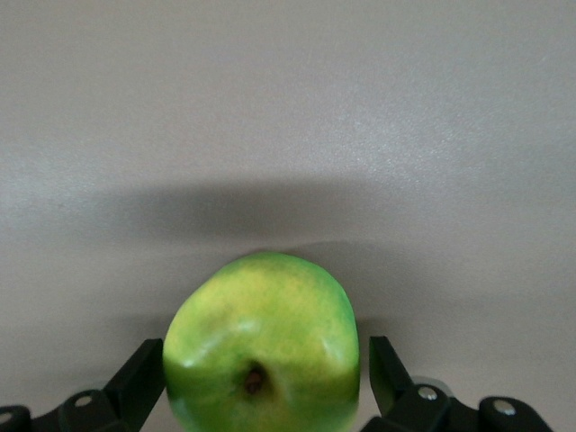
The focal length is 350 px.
1. State the distance between the gripper fingertips and the green apple seen at 261,346. [inches]
About 1.8 inches from the green apple seen at 261,346.
